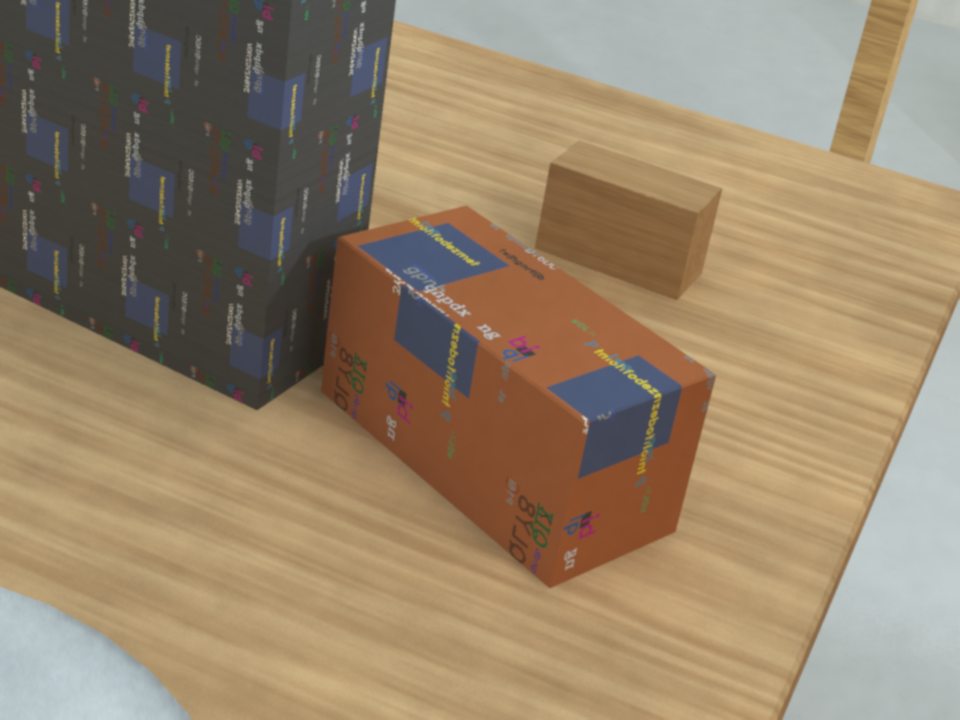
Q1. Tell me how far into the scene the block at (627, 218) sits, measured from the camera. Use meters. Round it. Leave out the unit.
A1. 0.73

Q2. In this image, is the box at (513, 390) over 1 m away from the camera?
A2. no

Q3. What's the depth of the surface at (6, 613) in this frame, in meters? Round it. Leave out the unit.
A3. 0.48

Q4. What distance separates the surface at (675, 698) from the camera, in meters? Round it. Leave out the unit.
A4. 0.51

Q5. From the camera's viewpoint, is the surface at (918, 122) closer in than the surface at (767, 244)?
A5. no

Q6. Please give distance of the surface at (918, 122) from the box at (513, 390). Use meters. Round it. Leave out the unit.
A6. 2.46

